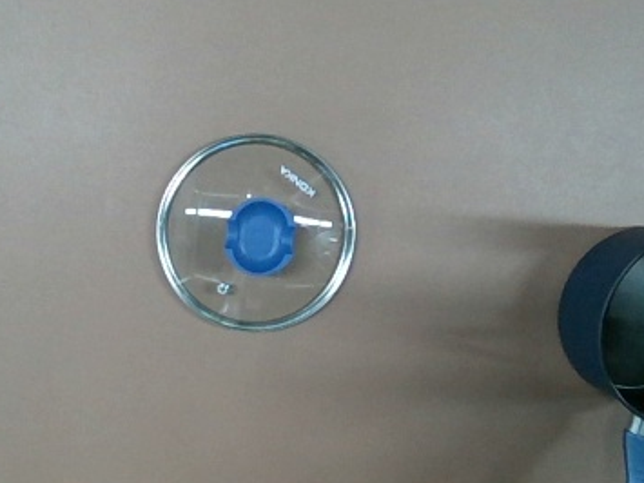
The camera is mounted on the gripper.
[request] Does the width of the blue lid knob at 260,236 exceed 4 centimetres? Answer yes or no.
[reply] Yes
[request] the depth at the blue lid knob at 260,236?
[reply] About 56.8 centimetres
